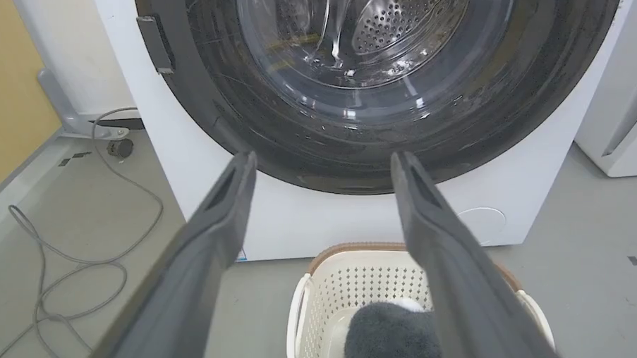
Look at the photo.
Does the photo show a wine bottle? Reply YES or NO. NO.
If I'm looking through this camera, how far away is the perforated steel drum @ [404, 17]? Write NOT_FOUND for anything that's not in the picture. ~41.3 cm.
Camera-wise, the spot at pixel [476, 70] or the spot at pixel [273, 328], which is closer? The spot at pixel [476, 70].
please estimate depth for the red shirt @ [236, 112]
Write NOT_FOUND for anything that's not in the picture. NOT_FOUND
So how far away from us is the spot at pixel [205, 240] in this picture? ~8.0 cm.
